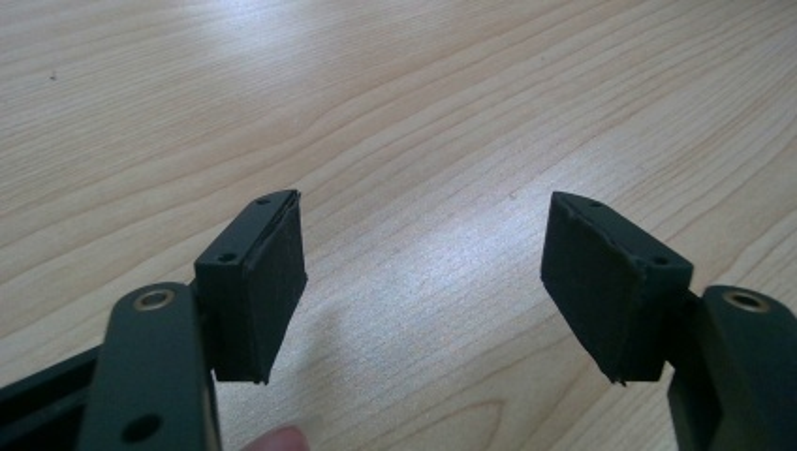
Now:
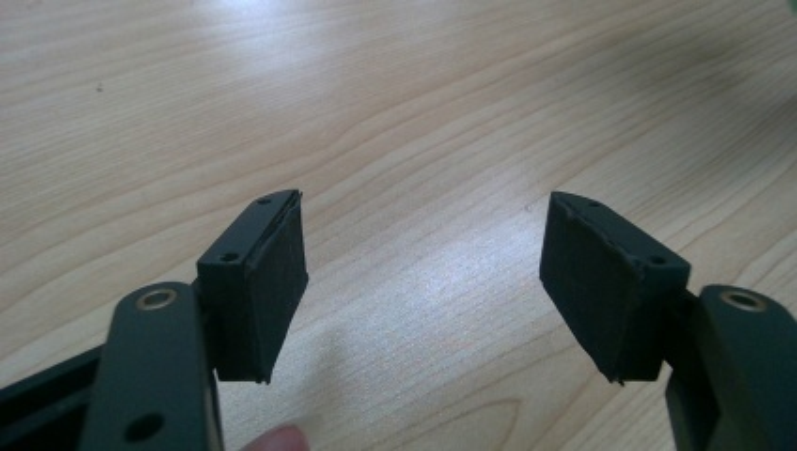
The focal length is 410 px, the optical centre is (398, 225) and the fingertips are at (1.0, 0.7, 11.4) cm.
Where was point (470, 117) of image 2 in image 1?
[452, 99]
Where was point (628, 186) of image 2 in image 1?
[618, 169]
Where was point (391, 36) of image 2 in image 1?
[368, 15]
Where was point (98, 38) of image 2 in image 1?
[52, 22]
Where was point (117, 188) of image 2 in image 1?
[72, 184]
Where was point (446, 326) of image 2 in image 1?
[425, 323]
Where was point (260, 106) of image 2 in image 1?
[228, 92]
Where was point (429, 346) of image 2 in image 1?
[407, 346]
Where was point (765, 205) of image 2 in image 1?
[762, 186]
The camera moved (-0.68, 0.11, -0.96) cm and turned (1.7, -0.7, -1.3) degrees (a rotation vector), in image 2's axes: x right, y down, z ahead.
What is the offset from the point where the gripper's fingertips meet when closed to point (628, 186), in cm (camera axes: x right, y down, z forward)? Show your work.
Same point in image 1: (618, 169)
Lens distortion: small
With the camera's turn undone = (618, 169) rotated by (-1.7, 0.7, 1.3) degrees = (625, 186)
Shift in x = 625 − 628 = -3 px, too small to triangulate
Depth ≈ 17.1 cm
Right of the camera = (x − centre x) × depth / focal length = (628 − 398) × 17.1 / 410 = 9.6 cm
Down from the camera = (y − centre y) × depth / focal length = (186 − 225) × 17.1 / 410 = -1.6 cm
From the fingertips = (right, down, depth) − fingertips = (9.6, -1.6, 17.1) − (1.0, 0.7, 11.4) = (8.6, -2.3, 5.7) cm
Between the fingers? no
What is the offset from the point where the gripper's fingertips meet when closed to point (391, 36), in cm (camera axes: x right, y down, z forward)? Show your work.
Same point in image 1: (368, 15)
Lens distortion: small
With the camera's turn undone = (368, 15) rotated by (-1.7, 0.7, 1.3) degrees = (378, 30)
Shift in x = 378 − 391 = -13 px
Pixels from centre = 378 − 398 = -20 px
Depth = (focal length × move right − pixels from centre × move ahead) / shift = (410 × (-0.68) − (-20) × (-0.96)) / (-13) = (-278.8 − 19.2) / (-13) = -298 / (-13) = 22.9 cm
Right of the camera = (x − centre x) × depth / focal length = (391 − 398) × 22.9 / 410 = -0.4 cm
Down from the camera = (y − centre y) × depth / focal length = (36 − 225) × 22.9 / 410 = -10.6 cm
From the fingertips = (right, down, depth) − fingertips = (-0.4, -10.6, 22.9) − (1.0, 0.7, 11.4) = (-1.4, -11.3, 11.5) cm
Between the fingers? no
